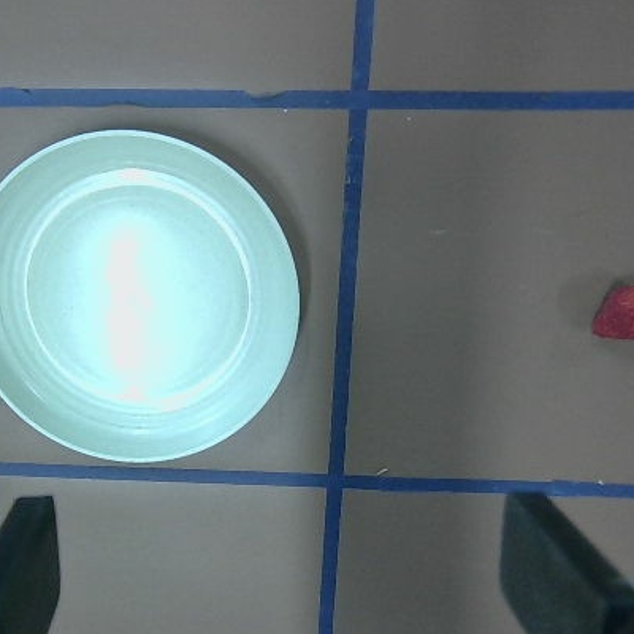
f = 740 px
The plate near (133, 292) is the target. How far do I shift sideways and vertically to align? It needs 73 millimeters left and 0 millimeters up.
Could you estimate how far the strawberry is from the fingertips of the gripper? The fingertips are 336 millimeters from the strawberry.
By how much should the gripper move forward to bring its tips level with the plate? Approximately 292 millimeters.
